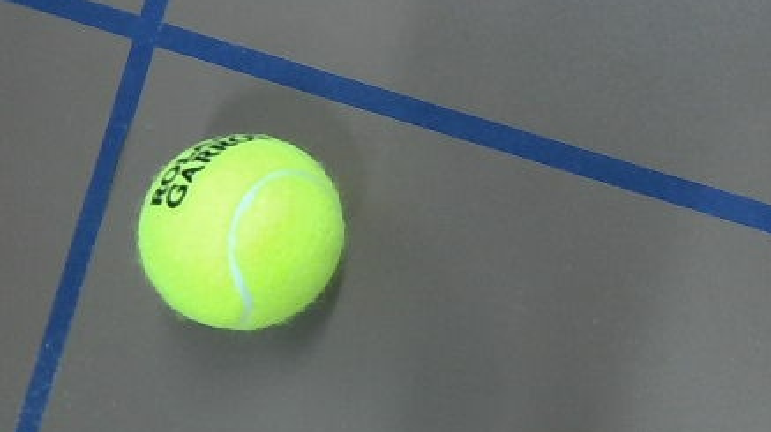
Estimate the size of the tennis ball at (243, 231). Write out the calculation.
True size ≈ 6.7 cm
Edge pixels: (138, 231), (343, 231)
Size in pixels = 343 - 138 = 205 px
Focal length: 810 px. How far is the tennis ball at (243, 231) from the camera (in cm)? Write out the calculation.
Distance from the camera = focal length * true size / size in pixels = 810 * 6.7 / 205 = 26.5 cm
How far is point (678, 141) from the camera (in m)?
0.309
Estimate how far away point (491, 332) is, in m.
0.316
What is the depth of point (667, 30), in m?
0.310
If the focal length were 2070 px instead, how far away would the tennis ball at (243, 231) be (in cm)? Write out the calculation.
Distance from the camera = focal length * true size / size in pixels = 2070 * 6.7 / 205 = 67.7 cm
